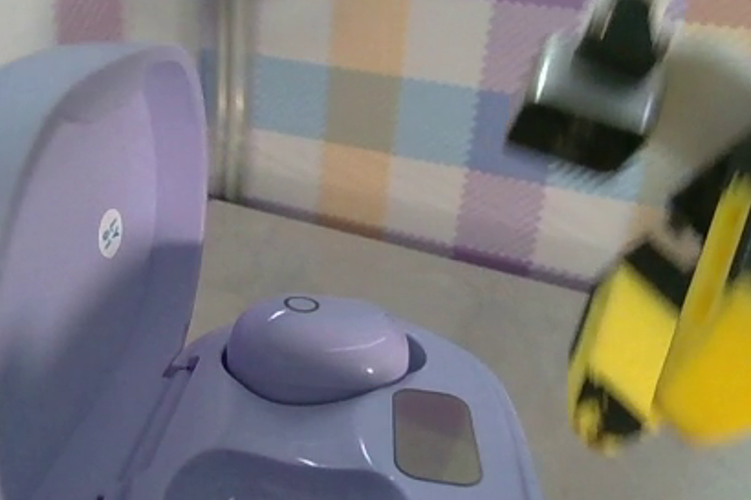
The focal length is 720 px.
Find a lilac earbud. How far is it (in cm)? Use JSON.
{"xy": [299, 348], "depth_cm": 7.9}
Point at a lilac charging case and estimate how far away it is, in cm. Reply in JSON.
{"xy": [43, 413], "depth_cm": 6.8}
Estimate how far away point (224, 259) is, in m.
0.701
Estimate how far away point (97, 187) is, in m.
0.074
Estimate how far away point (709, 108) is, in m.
0.216
